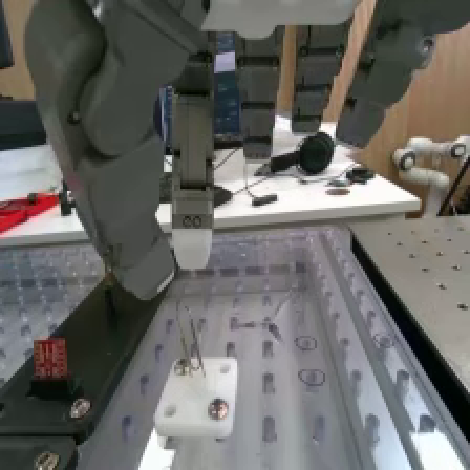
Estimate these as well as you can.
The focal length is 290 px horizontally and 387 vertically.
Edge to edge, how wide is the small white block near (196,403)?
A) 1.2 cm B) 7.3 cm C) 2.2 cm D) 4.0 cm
D

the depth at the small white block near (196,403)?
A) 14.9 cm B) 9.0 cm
A

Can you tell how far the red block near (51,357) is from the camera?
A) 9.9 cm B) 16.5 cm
B

